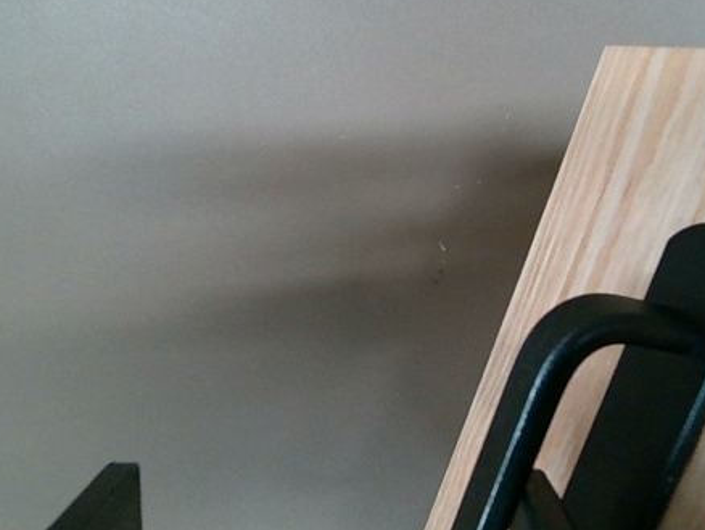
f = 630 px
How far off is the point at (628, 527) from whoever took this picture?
approximately 0.144 m
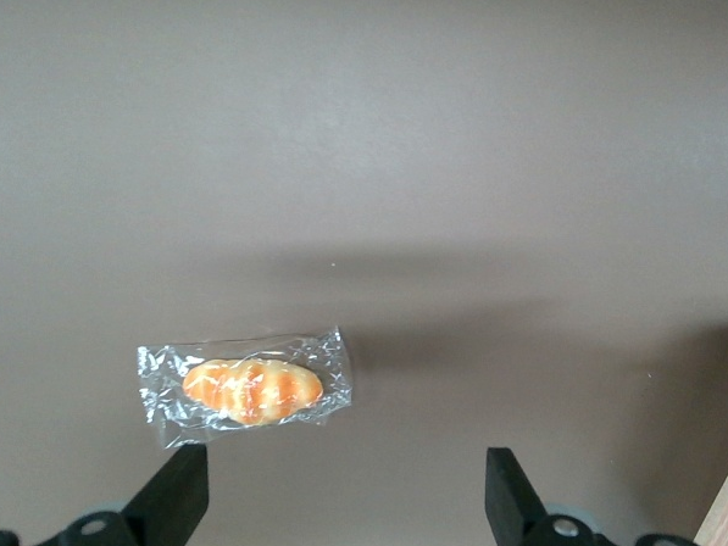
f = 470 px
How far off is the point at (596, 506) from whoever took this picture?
approximately 0.522 m
